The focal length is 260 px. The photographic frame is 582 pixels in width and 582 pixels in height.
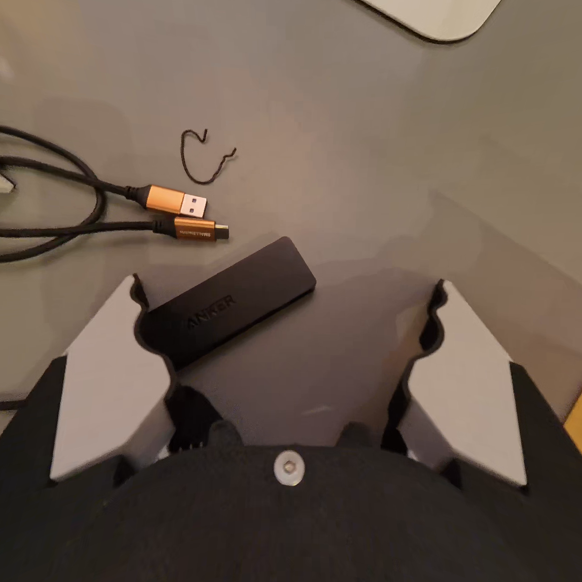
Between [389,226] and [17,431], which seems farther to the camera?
[389,226]

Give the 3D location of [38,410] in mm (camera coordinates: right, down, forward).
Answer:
(-62, 29, 62)

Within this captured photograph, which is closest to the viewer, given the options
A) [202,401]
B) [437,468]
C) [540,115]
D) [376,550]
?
[376,550]

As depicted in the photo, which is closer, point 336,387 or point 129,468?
point 129,468

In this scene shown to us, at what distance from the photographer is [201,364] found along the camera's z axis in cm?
13.2

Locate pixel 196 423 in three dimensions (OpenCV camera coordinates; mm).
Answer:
(-47, 66, 127)

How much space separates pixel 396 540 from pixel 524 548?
23mm

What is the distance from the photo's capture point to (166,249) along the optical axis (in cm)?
14.2

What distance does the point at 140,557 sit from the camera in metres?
0.039

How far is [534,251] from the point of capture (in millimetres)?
145

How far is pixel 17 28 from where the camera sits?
0.163 meters

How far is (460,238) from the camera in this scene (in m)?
0.146

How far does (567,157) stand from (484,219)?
67 mm

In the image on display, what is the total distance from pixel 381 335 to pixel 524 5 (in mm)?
242

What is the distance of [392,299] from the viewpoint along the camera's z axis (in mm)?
139

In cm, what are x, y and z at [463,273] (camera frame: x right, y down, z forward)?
(9.5, -1.0, 14.2)

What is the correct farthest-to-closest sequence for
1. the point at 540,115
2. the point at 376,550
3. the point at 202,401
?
the point at 540,115
the point at 202,401
the point at 376,550

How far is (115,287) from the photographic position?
13.8 centimetres

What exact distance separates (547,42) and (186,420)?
31.7 cm

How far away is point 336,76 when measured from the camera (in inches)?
6.39

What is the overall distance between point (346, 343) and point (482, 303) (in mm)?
77

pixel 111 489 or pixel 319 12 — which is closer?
pixel 111 489

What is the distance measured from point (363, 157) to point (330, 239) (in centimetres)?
5.5
